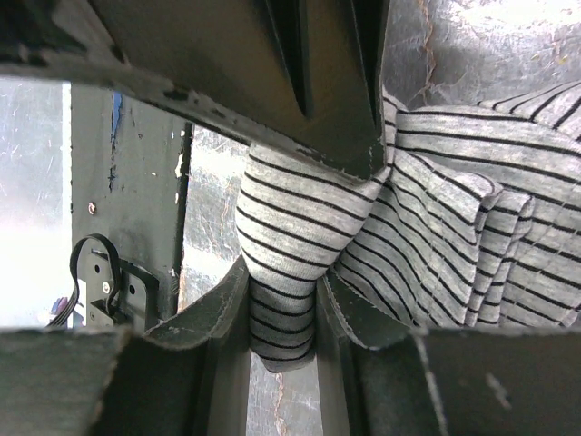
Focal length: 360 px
Of the surface at (30, 165) and the surface at (405, 303), which sits deeper in the scene?
surface at (30, 165)
For this image, is the surface at (551, 173) less than 20 centimeters away from the camera?
Yes
Looking at this photo, what's the depth of the surface at (334, 158)? I need it in centimeters. Leave out the unit.
9.1
